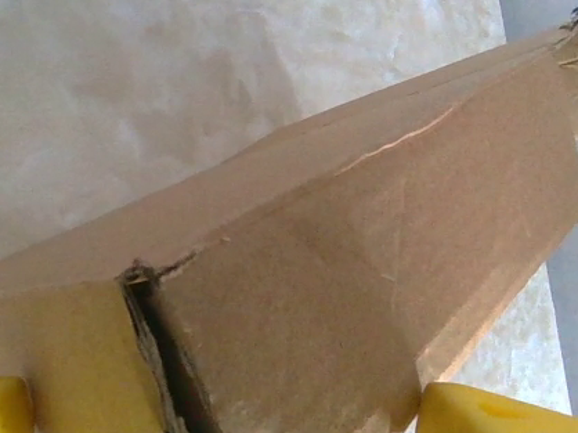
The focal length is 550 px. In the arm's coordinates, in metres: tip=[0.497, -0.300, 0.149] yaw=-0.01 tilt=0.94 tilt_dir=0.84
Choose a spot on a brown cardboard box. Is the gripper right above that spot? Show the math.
Brown cardboard box: at (329, 267)
Spot straight below the gripper: (225, 408)
Offset right in the image ≈ 0.000 m
Offset up in the image ≈ 0.022 m
Image right, in the arm's axes = (cos(yaw), sin(yaw)) = (cos(-0.01), sin(-0.01)) = (1.000, -0.010)
Image up, in the arm's axes = (-sin(yaw), cos(yaw)) = (0.010, 1.000)
Move = offset right * image right + offset up * image up = 0.000 * (1.000, -0.010) + 0.022 * (0.010, 1.000) = (0.000, 0.022) m
New position = tip + move = (0.497, -0.300) + (0.000, 0.022) = (0.497, -0.278) m
Distance to move = sqrt(0.000^2 + 0.022^2) = 0.022 m
Lined up (within 0.02 m)? 0.022 >= 0.02, so no
